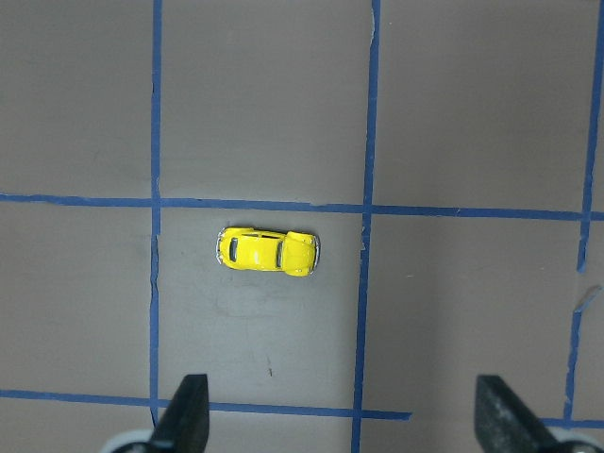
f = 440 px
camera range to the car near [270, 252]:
46.4 centimetres
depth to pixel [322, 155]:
49.0 centimetres
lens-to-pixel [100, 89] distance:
49.3 centimetres
